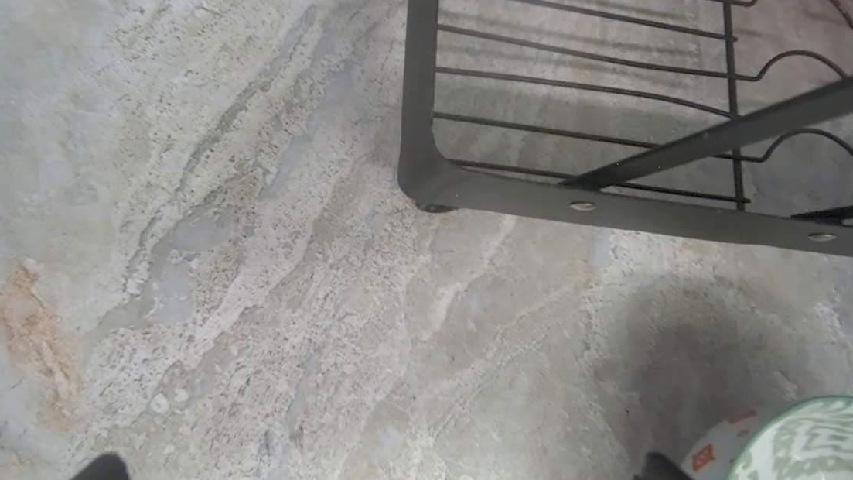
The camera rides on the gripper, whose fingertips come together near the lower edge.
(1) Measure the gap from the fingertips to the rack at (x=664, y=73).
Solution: 9.2 in
